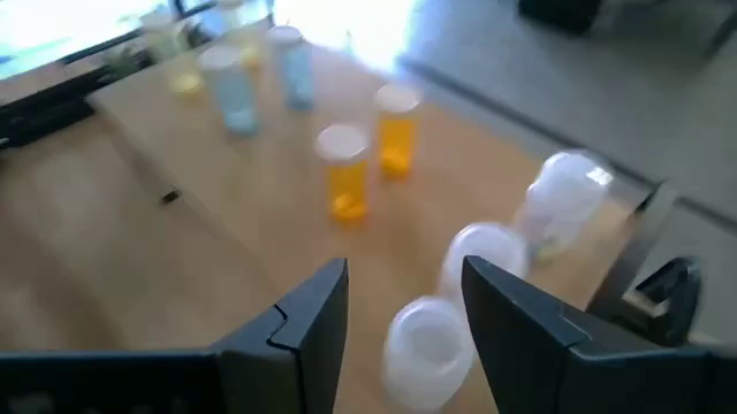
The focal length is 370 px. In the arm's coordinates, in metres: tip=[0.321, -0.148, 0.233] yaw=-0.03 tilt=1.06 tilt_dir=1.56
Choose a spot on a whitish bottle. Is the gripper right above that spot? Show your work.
Whitish bottle: pixel (428, 338)
Going straight down, the gripper lands at: (407, 317)
Gap right in the image ≈ 0.008 m
Gap up in the image ≈ -0.007 m
Image right, in the arm's axes = (cos(yaw), sin(yaw)) = (cos(-0.03), sin(-0.03)) = (1.000, -0.030)
Image up, in the arm's axes = (-sin(yaw), cos(yaw)) = (0.030, 1.000)
Move = gap right × image right + gap up × image up = 0.008 × (1.000, -0.030) + (-0.007) × (0.030, 1.000) = (0.008, -0.007) m
Target = tip + move = (0.321, -0.148) + (0.008, -0.007) = (0.329, -0.155) m
Distance to move = √(0.008² + (-0.007)²) = 0.011 m
Lined up (within 0.02 m)? 0.011 < 0.02, so yes
